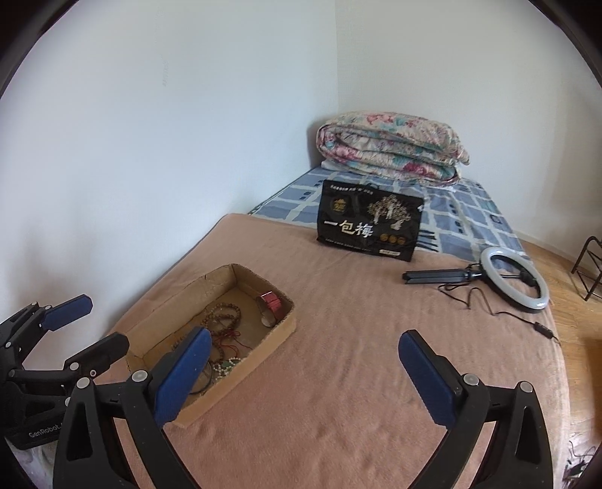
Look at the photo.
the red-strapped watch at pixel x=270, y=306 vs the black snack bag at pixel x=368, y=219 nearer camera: The red-strapped watch.
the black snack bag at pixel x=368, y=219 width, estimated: 15.0 cm.
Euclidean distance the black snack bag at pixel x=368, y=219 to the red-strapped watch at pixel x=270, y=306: 29.9 cm.
